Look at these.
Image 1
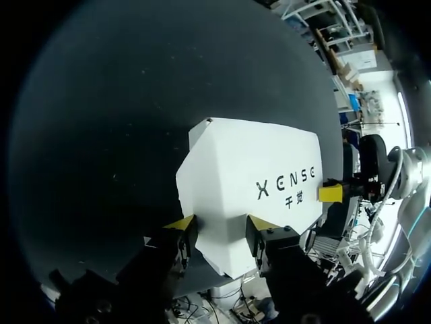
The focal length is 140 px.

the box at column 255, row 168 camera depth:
11.9cm
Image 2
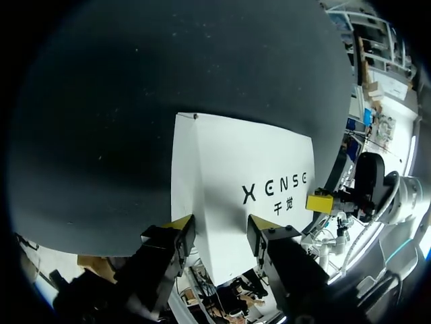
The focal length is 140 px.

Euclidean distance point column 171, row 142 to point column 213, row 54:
10.0cm
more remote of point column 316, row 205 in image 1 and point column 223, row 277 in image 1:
point column 316, row 205 in image 1
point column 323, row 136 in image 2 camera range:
31.2cm
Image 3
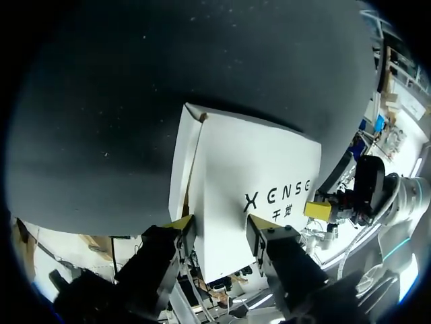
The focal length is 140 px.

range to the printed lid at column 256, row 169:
11.9cm
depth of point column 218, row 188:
10.2cm
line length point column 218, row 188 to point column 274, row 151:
6.6cm
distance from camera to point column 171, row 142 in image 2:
13.2cm
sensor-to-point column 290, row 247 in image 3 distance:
6.4cm
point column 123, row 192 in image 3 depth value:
13.4cm
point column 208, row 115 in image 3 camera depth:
9.0cm
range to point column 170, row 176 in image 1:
12.4cm
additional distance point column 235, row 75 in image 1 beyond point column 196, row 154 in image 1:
4.9cm
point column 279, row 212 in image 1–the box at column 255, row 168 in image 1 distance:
5.9cm
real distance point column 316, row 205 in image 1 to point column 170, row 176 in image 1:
22.8cm
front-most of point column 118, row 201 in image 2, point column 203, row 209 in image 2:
point column 203, row 209 in image 2
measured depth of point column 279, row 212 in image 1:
13.6cm
